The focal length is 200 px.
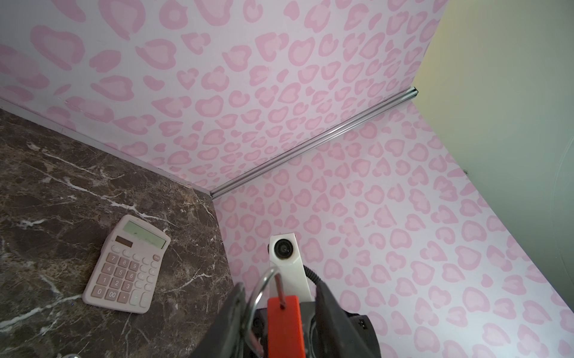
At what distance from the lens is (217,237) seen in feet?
2.506

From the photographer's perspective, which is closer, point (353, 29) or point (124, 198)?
point (124, 198)

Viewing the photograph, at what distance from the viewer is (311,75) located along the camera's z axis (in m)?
0.575

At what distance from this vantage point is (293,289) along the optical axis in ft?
0.743

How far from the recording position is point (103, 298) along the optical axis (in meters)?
0.324

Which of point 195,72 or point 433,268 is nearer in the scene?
point 195,72

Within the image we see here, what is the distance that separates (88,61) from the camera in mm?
341

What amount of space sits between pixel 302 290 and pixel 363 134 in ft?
2.476

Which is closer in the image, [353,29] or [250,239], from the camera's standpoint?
[353,29]

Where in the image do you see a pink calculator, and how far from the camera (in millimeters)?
(127, 266), 372 millimeters

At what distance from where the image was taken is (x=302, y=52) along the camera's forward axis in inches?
19.73

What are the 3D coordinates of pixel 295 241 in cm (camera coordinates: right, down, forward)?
(1.9, 7.0, 23.7)

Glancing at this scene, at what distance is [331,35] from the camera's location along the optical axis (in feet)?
1.617

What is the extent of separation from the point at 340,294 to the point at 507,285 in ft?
1.659

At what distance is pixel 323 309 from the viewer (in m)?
0.077

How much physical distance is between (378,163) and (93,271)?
0.871 metres

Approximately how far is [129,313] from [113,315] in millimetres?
31

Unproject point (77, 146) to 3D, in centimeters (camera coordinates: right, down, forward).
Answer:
(-40.2, -6.1, 40.1)
